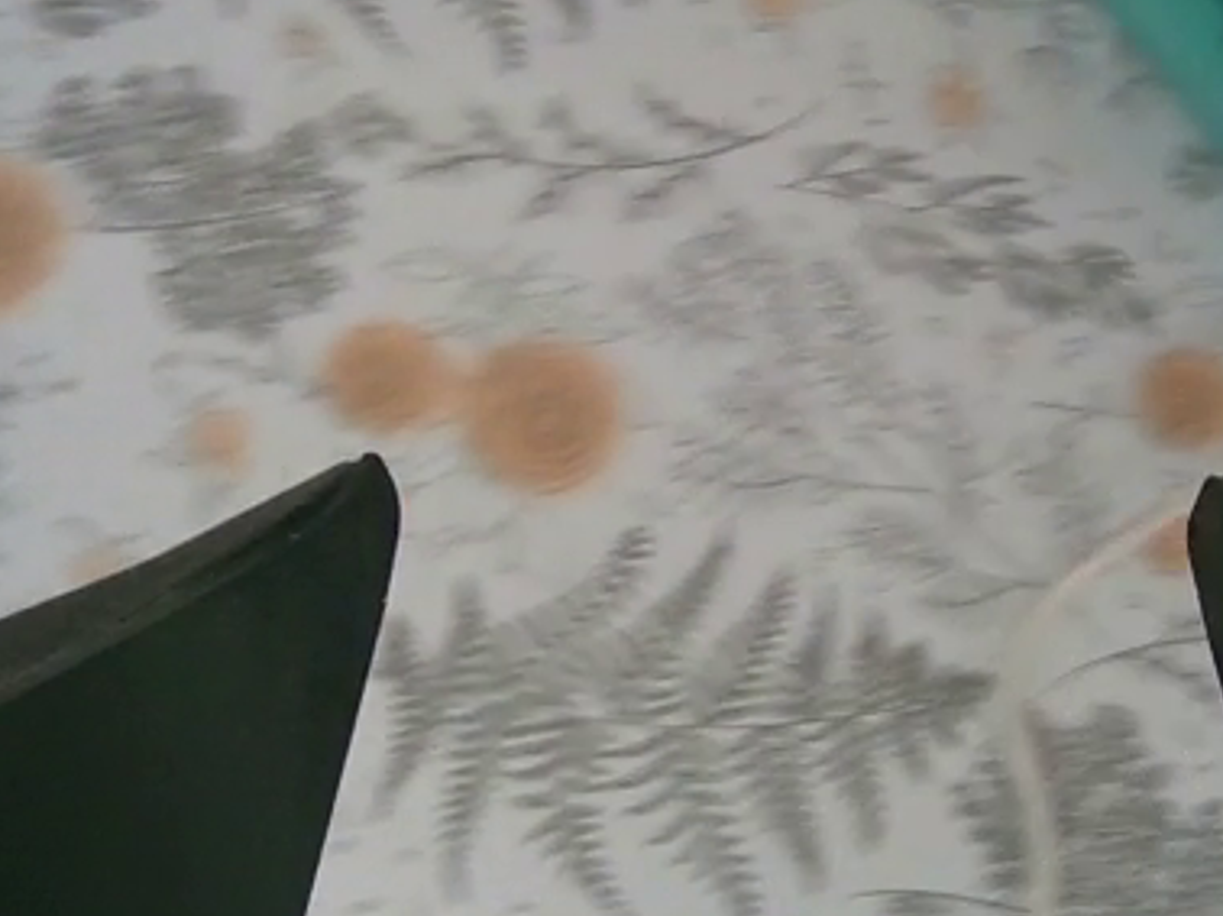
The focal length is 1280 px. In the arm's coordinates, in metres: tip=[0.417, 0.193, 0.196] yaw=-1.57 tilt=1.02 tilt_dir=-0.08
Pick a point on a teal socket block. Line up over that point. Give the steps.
Teal socket block: at (1156, 14)
Spot straight below the gripper: (707, 507)
Gap right in the image ≈ 0.117 m
Gap up in the image ≈ 0.133 m
Image right, in the arm's axes = (cos(yaw), sin(yaw)) = (cos(-1.57), sin(-1.57)) = (0.001, -1.000)
Image up, in the arm's axes = (-sin(yaw), cos(yaw)) = (1.000, 0.001)
Move = gap right × image right + gap up × image up = 0.117 × (0.001, -1.000) + 0.133 × (1.000, 0.001) = (0.133, -0.117) m
Target = tip + move = (0.417, 0.193) + (0.133, -0.117) = (0.550, 0.076) m
Length of the move = √(0.133² + (-0.117)²) = 0.177 m
Lined up to begin with (within 0.02 m)? 0.177 ≥ 0.02, so no
